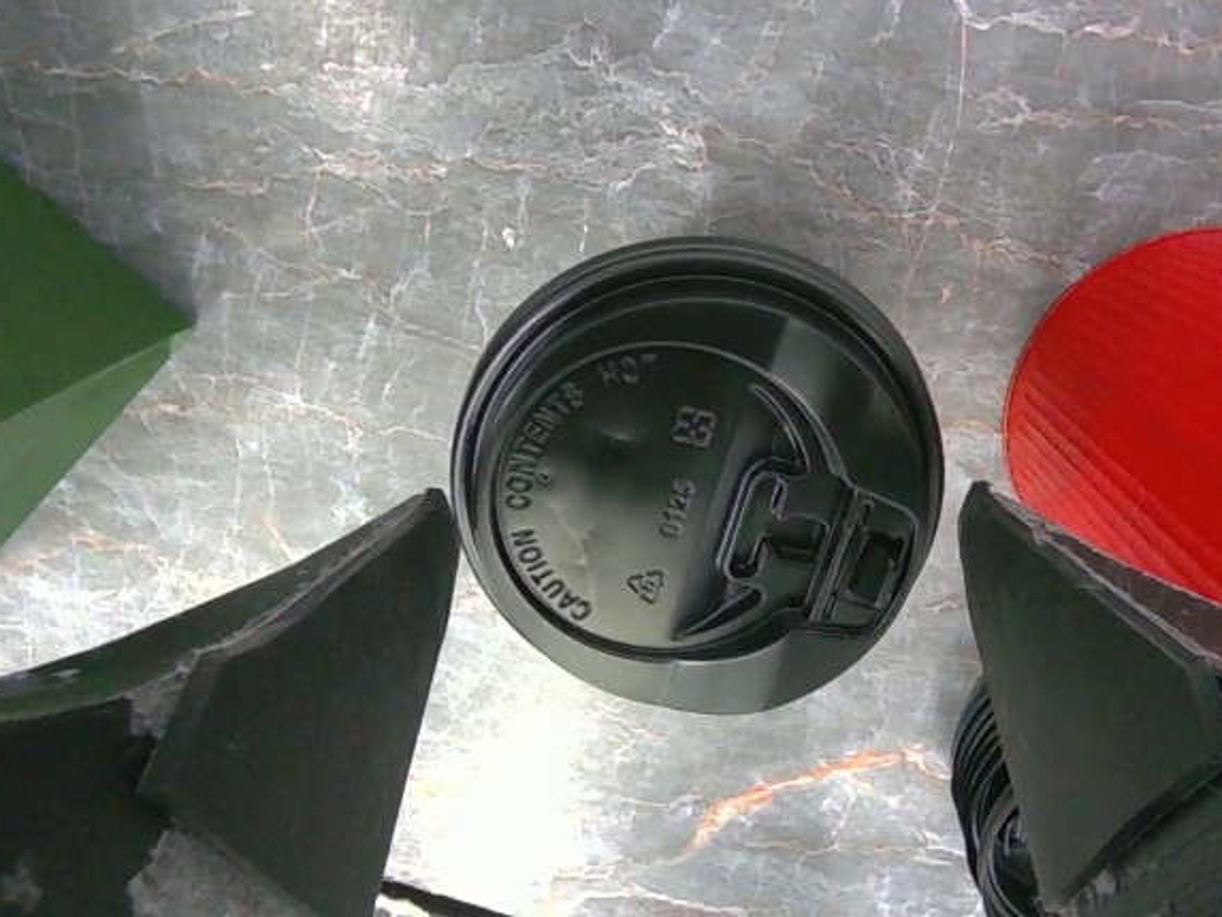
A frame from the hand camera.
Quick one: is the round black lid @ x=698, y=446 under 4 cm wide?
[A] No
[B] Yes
A
